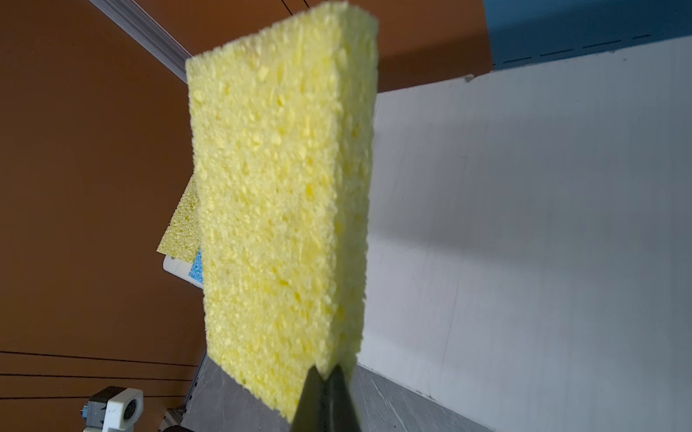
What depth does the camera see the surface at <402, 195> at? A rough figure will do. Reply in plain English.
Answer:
The distance from the camera to the surface at <402, 195> is 21 centimeters.
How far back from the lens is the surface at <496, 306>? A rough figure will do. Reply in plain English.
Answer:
The depth of the surface at <496, 306> is 16 centimeters.
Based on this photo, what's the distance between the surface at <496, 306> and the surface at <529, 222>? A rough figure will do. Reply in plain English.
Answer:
The Euclidean distance from the surface at <496, 306> to the surface at <529, 222> measures 5 centimeters.
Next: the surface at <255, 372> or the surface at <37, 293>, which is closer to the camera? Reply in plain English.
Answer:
Checking the surface at <255, 372> against the surface at <37, 293>, the one with less depth is the surface at <255, 372>.
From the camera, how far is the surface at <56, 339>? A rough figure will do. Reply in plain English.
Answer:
Relative to the camera, the surface at <56, 339> sits at a depth of 53 centimeters.
